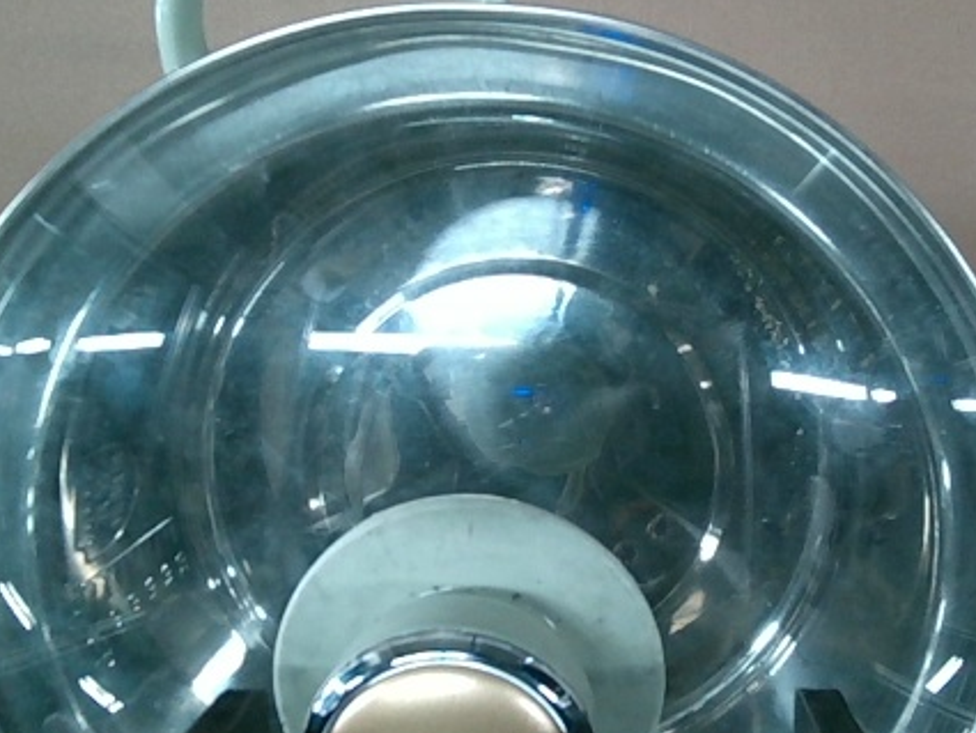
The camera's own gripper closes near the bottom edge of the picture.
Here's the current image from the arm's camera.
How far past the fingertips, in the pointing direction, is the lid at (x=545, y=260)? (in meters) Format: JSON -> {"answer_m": 0.034}
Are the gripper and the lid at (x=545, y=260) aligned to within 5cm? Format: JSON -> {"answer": false}
